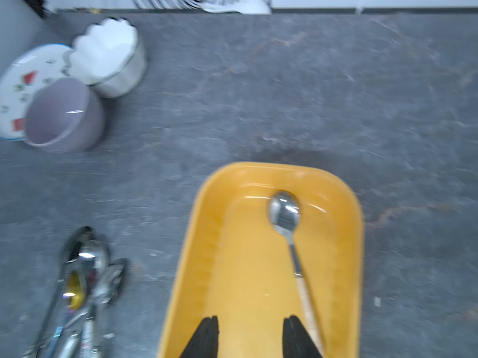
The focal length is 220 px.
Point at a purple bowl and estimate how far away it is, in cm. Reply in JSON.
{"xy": [65, 116], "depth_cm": 37.6}
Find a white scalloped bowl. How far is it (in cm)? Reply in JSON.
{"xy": [107, 63], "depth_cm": 42.5}
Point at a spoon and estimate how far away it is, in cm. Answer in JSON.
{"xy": [284, 213], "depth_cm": 26.5}
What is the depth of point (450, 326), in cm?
22.0
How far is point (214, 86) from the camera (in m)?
0.368
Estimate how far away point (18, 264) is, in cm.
34.6
